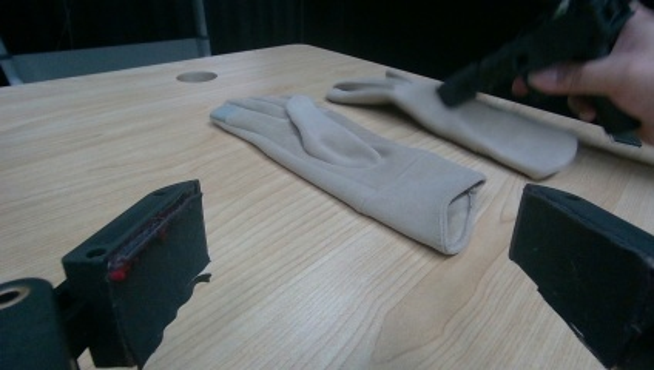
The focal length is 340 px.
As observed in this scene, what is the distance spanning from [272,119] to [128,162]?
0.12 metres

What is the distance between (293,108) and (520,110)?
0.26 metres

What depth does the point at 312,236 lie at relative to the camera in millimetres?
192

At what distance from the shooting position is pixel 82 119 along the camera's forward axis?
0.31 m

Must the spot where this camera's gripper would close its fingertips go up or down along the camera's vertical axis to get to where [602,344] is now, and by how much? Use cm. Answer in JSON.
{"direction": "down", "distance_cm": 2.5}

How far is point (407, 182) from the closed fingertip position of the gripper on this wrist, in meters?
0.14

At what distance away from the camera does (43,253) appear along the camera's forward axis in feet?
0.56

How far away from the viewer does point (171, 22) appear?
1.13 meters

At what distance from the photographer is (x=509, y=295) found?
164mm

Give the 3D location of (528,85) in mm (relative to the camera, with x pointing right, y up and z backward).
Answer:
(166, 82, -274)

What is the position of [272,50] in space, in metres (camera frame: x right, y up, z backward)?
(-0.094, 0.231, -0.570)

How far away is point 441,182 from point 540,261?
0.16 m

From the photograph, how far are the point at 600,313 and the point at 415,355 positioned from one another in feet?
0.27

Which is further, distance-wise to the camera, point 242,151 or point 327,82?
point 327,82

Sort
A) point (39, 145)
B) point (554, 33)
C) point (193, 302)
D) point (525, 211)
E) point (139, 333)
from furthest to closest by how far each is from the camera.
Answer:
1. point (39, 145)
2. point (554, 33)
3. point (193, 302)
4. point (525, 211)
5. point (139, 333)

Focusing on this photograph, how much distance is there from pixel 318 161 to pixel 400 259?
0.364 ft

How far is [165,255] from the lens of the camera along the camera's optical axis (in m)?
0.07

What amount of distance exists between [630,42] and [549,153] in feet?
0.29

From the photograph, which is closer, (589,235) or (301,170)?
(589,235)

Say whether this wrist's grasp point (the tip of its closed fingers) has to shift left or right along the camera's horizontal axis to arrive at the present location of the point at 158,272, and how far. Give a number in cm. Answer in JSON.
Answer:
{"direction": "left", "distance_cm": 4.6}

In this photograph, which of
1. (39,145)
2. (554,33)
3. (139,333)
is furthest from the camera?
(39,145)

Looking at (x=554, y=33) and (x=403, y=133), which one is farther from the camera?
(x=403, y=133)

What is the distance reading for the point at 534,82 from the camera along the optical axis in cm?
26.0

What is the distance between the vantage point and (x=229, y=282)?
0.16 metres

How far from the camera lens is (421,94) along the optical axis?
0.32 meters

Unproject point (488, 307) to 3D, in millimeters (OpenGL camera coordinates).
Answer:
(76, -58, -157)

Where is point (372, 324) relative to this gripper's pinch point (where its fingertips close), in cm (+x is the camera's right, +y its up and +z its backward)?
(1.0, -5.4, -3.3)
